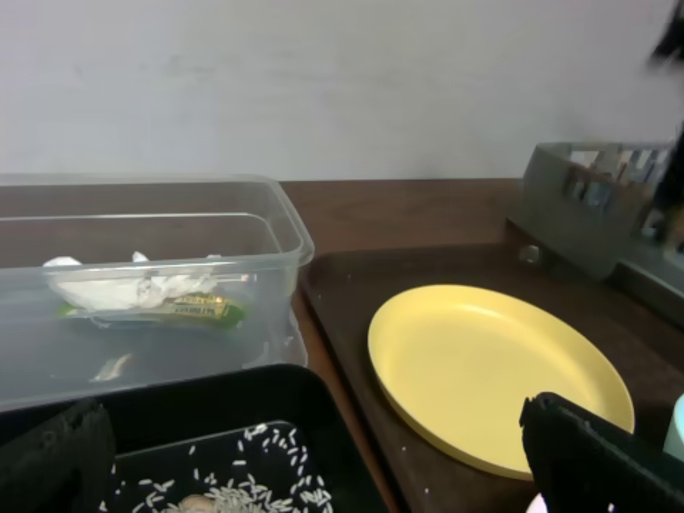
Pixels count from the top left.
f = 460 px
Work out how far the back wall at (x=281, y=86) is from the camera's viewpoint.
~557 millimeters.
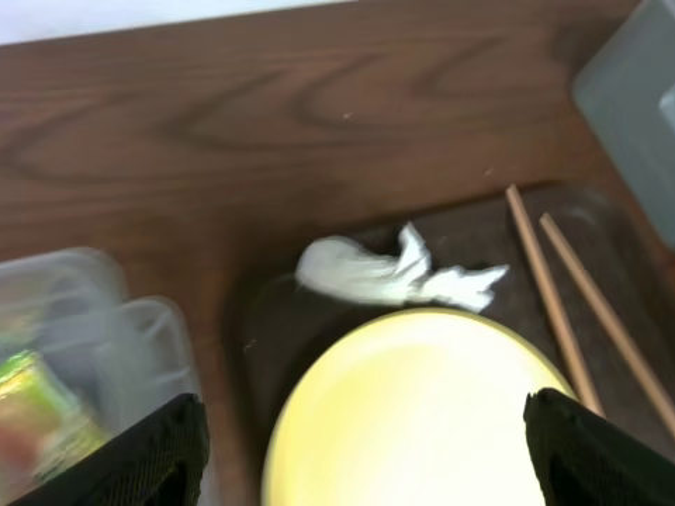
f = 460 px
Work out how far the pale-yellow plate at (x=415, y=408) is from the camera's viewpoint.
~270 millimeters.
